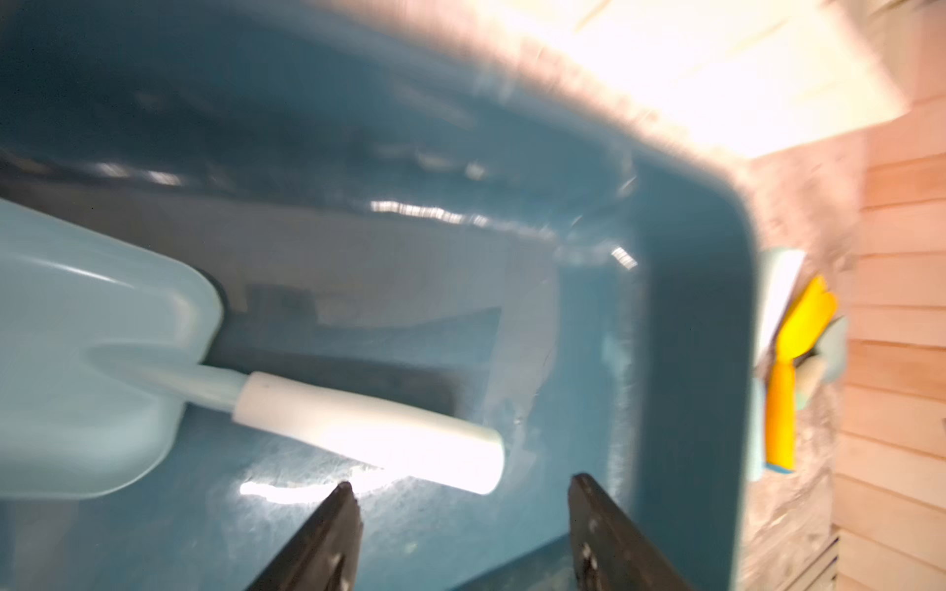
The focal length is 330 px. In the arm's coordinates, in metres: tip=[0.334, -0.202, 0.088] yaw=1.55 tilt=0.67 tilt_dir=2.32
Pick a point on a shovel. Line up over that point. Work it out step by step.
Shovel: pixel (368, 424)
Going straight down, the gripper lands at: (413, 436)
Offset right in the image ≈ -0.016 m
Offset up in the image ≈ 0.006 m
Image right, in the arm's axes = (cos(yaw), sin(yaw)) = (cos(1.55), sin(1.55)) = (0.021, 1.000)
Image up, in the arm's axes = (-sin(yaw), cos(yaw)) = (-1.000, 0.021)
Move = offset right × image right + offset up × image up = -0.016 × (0.021, 1.000) + 0.006 × (-1.000, 0.021) = (-0.006, -0.016) m
Target = tip + move = (0.334, -0.202) + (-0.006, -0.016) = (0.328, -0.218) m
Length of the move = √((-0.006)² + (-0.016)²) = 0.017 m
Lined up already (within 0.02 m)? 0.017 < 0.02, so yes
